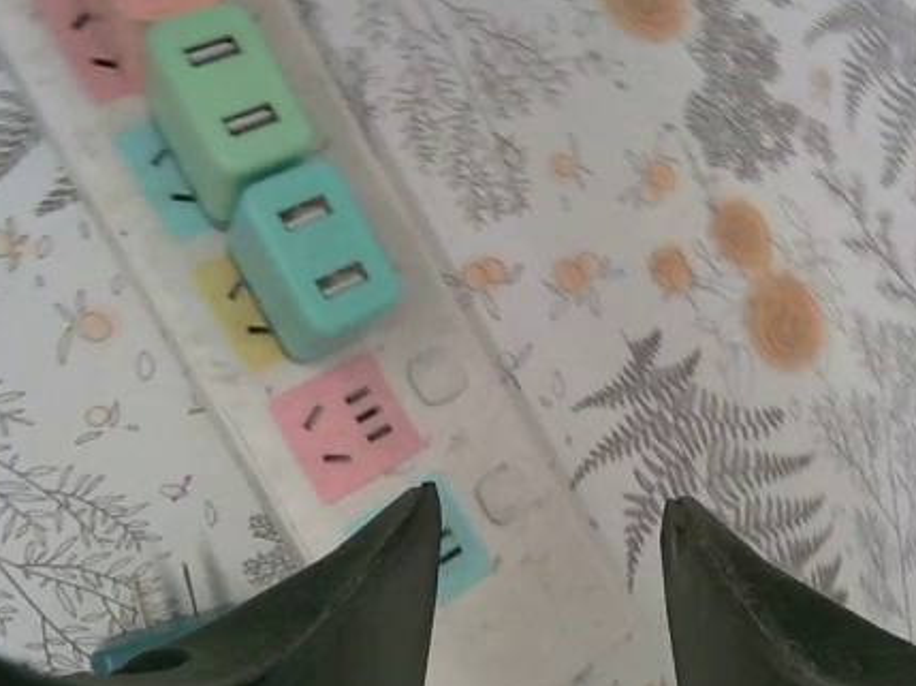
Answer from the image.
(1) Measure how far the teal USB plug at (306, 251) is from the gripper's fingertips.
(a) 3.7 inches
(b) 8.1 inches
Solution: (a)
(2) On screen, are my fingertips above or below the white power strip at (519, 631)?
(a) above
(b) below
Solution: (a)
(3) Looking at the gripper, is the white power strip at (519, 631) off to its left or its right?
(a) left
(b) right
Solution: (a)
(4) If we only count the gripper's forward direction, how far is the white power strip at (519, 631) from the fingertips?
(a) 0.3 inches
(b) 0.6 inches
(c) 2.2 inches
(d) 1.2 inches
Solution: (d)
